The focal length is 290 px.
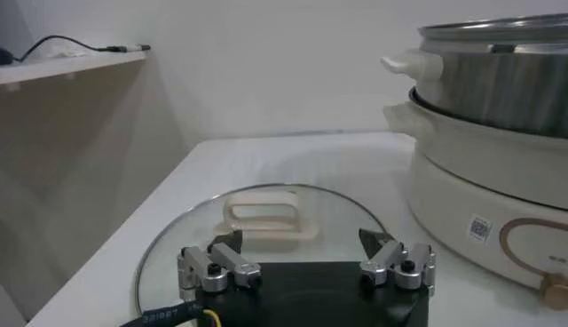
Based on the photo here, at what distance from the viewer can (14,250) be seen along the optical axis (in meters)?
0.93

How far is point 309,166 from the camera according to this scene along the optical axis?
530mm

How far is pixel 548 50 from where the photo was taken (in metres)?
0.19

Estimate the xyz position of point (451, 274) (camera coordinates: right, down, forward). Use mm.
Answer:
(163, 106, 286)

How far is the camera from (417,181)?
345 millimetres

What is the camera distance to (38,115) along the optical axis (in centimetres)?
72.0

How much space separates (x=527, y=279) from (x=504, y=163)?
106mm

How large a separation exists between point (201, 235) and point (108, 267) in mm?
109

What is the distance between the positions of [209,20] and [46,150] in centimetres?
56.5

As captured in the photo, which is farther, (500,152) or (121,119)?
(121,119)

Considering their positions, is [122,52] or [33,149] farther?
[33,149]

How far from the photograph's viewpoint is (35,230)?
0.89 meters

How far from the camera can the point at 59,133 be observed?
739 millimetres

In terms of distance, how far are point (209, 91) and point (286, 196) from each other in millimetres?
442

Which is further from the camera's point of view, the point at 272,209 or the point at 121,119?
the point at 121,119

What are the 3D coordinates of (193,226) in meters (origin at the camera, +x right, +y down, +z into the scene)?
(-0.127, 0.081, 0.393)

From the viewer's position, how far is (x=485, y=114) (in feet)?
0.77

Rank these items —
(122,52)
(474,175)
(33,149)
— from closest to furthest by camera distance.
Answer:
(474,175), (122,52), (33,149)

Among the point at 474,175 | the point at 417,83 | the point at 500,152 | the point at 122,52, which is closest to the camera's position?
the point at 500,152

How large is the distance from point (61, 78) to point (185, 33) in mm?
325

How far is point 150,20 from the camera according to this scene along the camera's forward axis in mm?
611

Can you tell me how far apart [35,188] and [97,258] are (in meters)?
0.68

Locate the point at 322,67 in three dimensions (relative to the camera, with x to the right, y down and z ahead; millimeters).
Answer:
(76, -209, 622)
